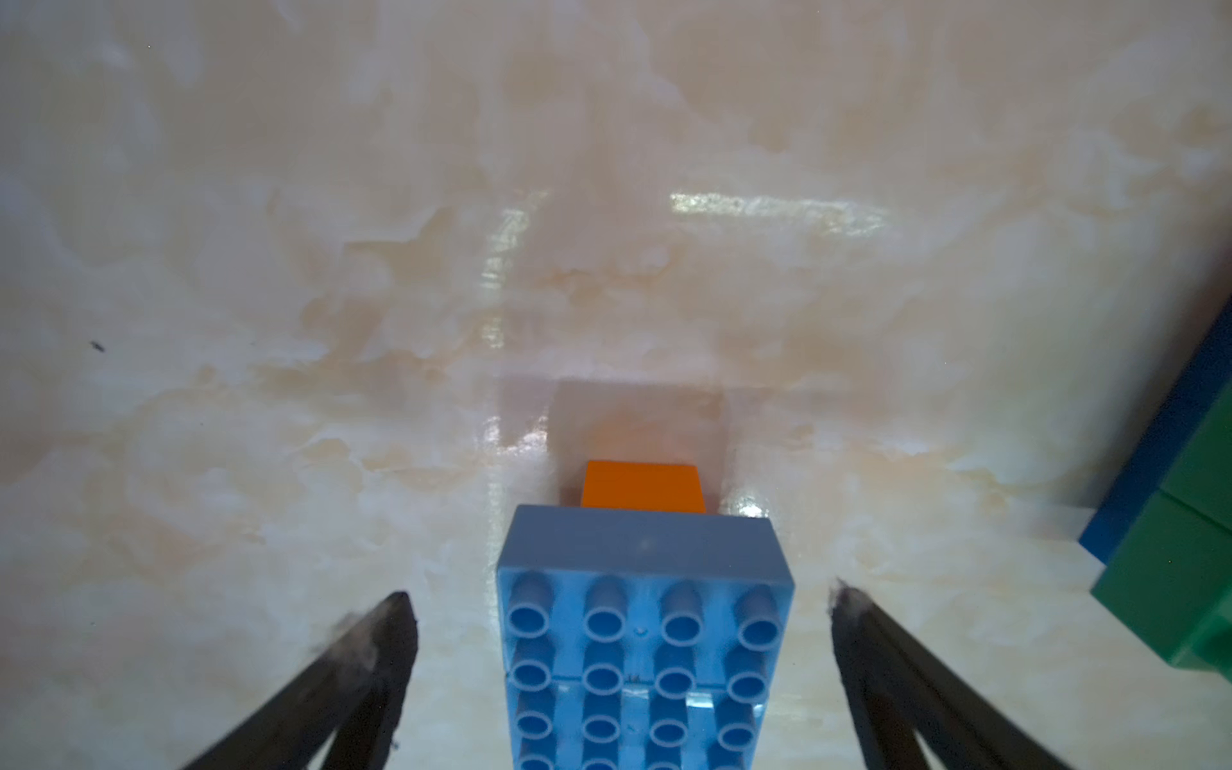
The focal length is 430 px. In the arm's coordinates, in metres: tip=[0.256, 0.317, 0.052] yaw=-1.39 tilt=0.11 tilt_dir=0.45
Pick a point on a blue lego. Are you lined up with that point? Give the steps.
Blue lego: pixel (640, 640)
Where the gripper would land: (615, 625)
Offset right in the image ≈ 0.005 m
Offset up in the image ≈ 0.001 m
Image right, in the arm's axes = (cos(yaw), sin(yaw)) = (cos(-1.39), sin(-1.39)) = (0.180, -0.984)
Image up, in the arm's axes = (-sin(yaw), cos(yaw)) = (0.984, 0.180)
Move = offset right × image right + offset up × image up = 0.005 × (0.180, -0.984) + 0.001 × (0.984, 0.180) = (0.002, -0.005) m
Goal = tip + move = (0.256, 0.317) + (0.002, -0.005) = (0.258, 0.312) m
Distance to move = √(0.002² + (-0.005)²) = 0.005 m
Lined up (within 0.02 m)? 0.005 < 0.02, so yes
